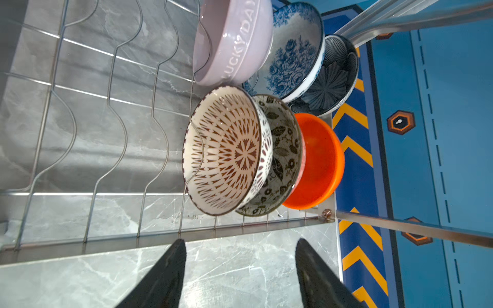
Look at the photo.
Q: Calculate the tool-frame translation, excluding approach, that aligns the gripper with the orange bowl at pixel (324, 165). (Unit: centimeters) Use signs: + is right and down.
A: (+10.1, +2.3)
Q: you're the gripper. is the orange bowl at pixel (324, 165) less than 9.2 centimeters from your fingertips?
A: No
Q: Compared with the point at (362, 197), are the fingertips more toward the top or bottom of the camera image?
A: Bottom
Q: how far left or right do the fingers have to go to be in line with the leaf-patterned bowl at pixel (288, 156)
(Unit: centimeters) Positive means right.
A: +5.3
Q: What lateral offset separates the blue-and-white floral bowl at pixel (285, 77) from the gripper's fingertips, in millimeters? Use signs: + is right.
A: +65
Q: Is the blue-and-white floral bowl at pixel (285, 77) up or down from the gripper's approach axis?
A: up
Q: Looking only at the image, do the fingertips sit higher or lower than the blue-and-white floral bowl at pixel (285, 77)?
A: Lower
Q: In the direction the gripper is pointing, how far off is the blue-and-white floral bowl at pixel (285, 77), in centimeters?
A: 22.2
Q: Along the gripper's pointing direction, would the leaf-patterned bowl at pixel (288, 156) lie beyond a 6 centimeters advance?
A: Yes
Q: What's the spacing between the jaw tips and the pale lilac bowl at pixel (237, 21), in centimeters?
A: 15.0
